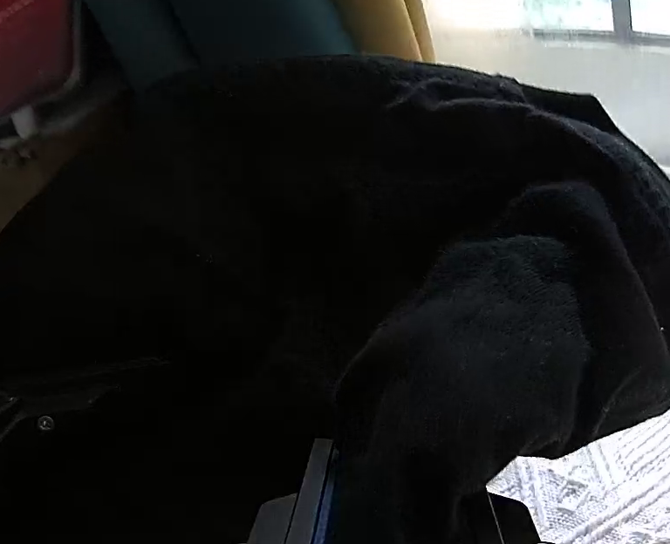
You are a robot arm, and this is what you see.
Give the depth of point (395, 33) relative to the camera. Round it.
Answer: about 26 cm
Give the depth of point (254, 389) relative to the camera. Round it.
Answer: about 14 cm
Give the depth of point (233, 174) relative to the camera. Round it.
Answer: about 17 cm
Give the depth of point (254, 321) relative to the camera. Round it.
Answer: about 16 cm
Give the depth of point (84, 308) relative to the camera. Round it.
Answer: about 16 cm
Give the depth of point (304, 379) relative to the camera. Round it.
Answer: about 14 cm
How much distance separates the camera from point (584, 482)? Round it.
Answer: about 19 cm
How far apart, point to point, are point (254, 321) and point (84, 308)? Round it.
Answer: about 6 cm
